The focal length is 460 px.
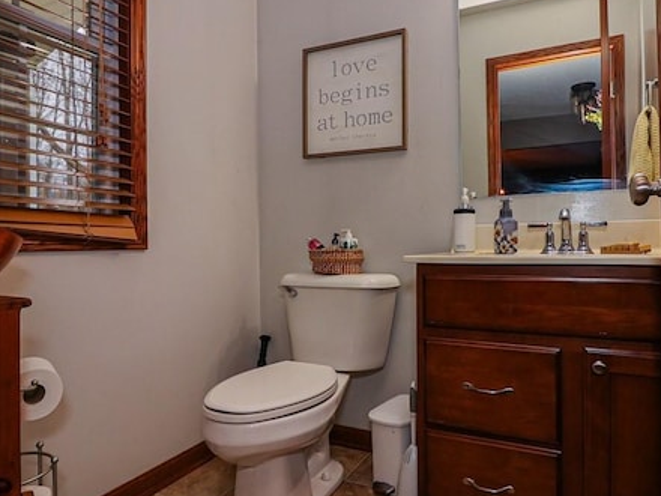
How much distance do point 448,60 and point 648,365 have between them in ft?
4.23

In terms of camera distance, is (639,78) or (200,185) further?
(200,185)

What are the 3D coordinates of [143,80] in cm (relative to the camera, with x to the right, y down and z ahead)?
(-64, -58, 165)

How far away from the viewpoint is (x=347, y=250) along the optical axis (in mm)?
1785

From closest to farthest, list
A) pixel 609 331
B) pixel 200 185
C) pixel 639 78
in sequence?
pixel 609 331, pixel 639 78, pixel 200 185

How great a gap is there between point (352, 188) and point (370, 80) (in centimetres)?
45

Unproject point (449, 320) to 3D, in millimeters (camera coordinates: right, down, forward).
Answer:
(338, 205, 1254)

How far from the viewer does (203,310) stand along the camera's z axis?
1.91 meters

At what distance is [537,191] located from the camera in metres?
1.60

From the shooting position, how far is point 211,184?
6.39ft

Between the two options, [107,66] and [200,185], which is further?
[200,185]

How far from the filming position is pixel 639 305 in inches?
40.1

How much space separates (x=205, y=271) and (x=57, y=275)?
1.89ft

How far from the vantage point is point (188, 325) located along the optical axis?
1.84 meters

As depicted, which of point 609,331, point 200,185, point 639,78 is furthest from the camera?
point 200,185

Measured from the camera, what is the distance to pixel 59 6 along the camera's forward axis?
1.48m

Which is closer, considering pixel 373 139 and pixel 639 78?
pixel 639 78

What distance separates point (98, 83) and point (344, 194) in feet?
3.15

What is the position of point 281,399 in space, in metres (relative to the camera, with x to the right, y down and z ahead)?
(-0.13, 0.43, 1.32)

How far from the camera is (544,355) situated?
1120 mm

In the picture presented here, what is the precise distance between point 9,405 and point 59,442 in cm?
64

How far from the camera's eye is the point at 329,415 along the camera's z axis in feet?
4.66

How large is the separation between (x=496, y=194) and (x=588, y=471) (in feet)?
3.16
